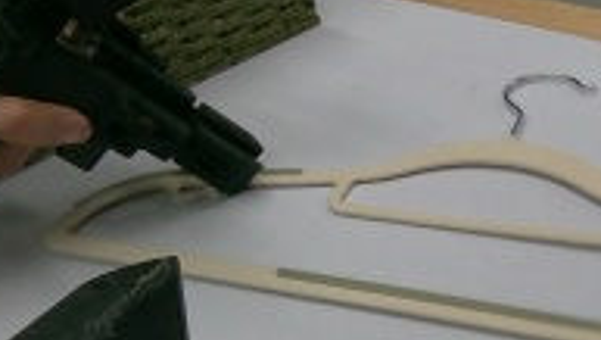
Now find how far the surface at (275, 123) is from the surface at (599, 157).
around 19.3 centimeters
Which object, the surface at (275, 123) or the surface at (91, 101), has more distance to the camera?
the surface at (275, 123)
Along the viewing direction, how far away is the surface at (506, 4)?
around 56.7 centimeters
